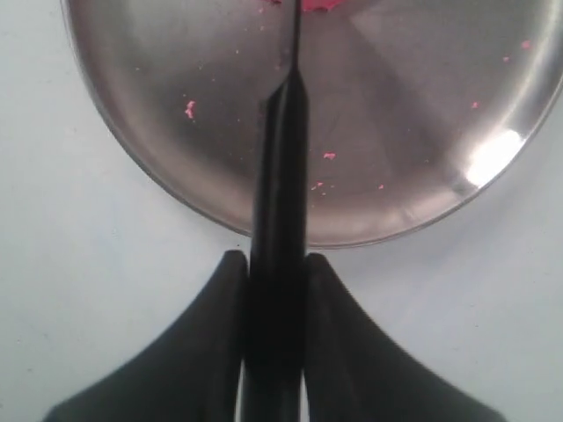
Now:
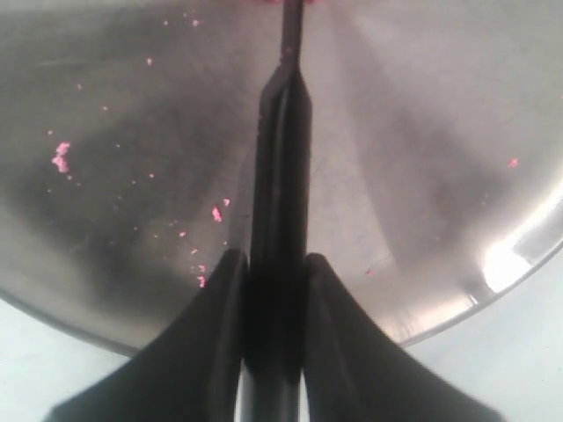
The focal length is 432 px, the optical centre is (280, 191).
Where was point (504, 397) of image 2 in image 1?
[491, 286]
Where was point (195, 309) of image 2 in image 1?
on the gripper
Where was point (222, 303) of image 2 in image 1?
on the gripper
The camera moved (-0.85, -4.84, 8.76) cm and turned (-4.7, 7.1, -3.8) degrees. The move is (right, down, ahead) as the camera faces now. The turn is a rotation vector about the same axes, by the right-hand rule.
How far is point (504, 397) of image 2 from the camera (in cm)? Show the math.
In image 1: (491, 286)
Lens distortion: small
With the camera's turn undone = (491, 286) rotated by (4.7, -7.1, 3.8) degrees = (421, 257)
Parallax in y = 257 - 397 = -140 px
Pixels from centre = 257 - 191 = 66 px
Depth = (focal length * move down - pixels from centre * move ahead) / parallax = (432 * (-4.84) - 66 * 8.76) / (-140) = (-2090.88 - 578.16) / (-140) = -2669.04 / (-140) = 19.1 cm
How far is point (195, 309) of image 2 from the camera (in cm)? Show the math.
In image 1: it moves with the camera, so can't triangulate
Depth: about 8.9 cm
